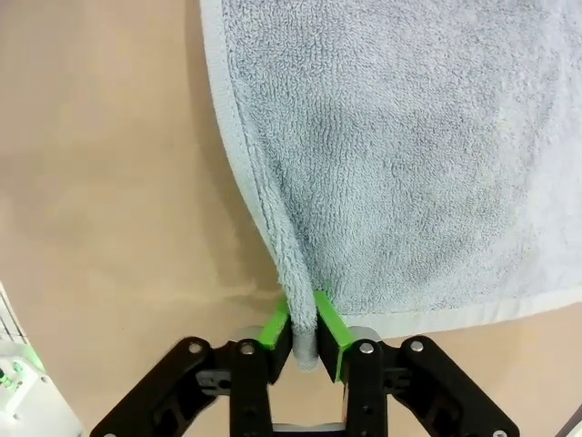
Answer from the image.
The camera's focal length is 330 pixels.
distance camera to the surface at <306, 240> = 14 cm.
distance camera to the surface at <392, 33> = 11 cm.
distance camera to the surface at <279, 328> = 12 cm.
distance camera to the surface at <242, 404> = 8 cm.
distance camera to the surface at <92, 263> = 14 cm.
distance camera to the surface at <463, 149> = 13 cm.
